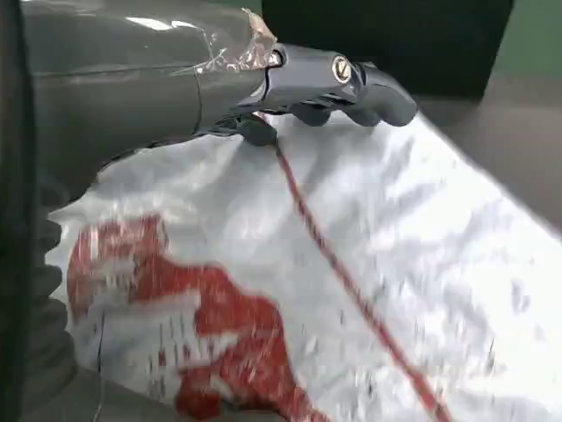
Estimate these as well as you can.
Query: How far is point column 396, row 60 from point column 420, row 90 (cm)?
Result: approximately 2.8 cm
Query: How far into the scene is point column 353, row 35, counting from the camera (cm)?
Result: approximately 23.5 cm
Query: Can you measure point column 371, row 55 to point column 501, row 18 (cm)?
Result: approximately 7.9 cm
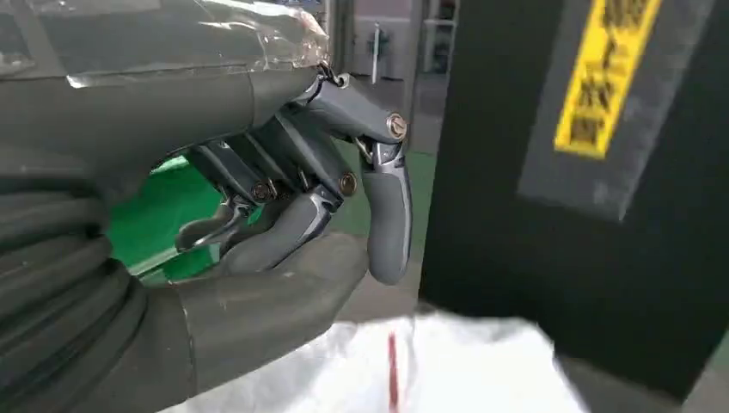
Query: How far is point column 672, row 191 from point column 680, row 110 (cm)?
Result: approximately 3.5 cm
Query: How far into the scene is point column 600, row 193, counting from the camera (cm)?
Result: approximately 17.6 cm
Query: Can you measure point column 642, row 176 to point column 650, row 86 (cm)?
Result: approximately 3.9 cm
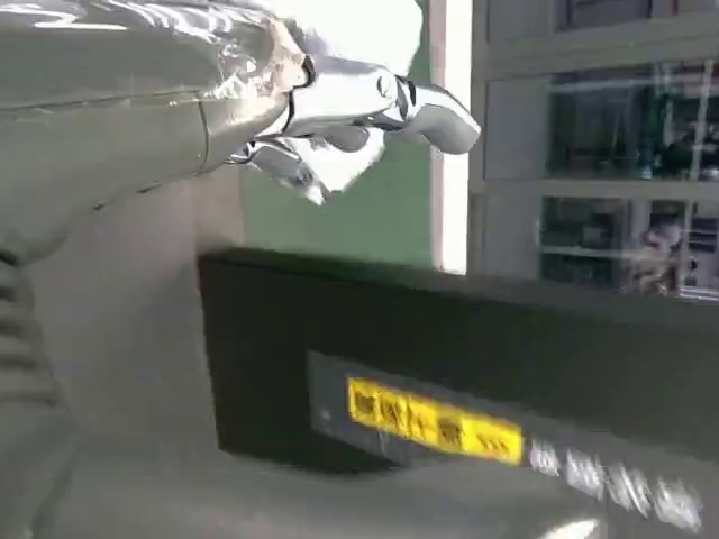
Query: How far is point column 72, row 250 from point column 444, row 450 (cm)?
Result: approximately 21.2 cm
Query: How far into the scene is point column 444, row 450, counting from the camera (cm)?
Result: approximately 23.3 cm
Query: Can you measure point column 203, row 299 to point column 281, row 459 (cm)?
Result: approximately 11.7 cm
